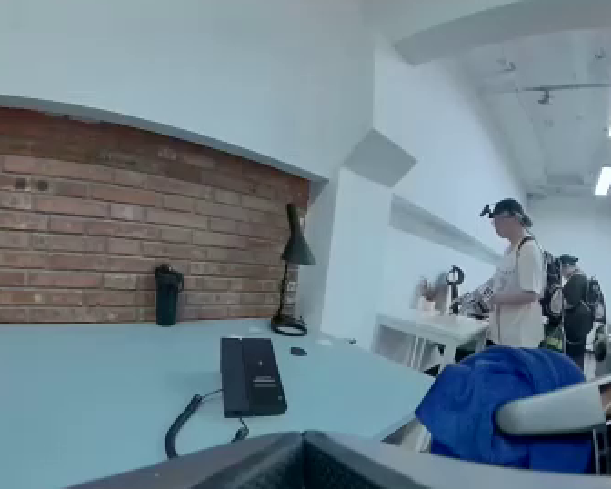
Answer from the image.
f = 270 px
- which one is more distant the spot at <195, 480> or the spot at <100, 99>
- That would be the spot at <100, 99>.
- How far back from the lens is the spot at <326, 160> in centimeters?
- Maybe 113.9 centimeters.
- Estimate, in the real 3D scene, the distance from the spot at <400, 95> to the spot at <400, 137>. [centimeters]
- Straight line: 24.5 centimeters.
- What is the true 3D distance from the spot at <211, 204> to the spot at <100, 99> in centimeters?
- Close to 51.1 centimeters.
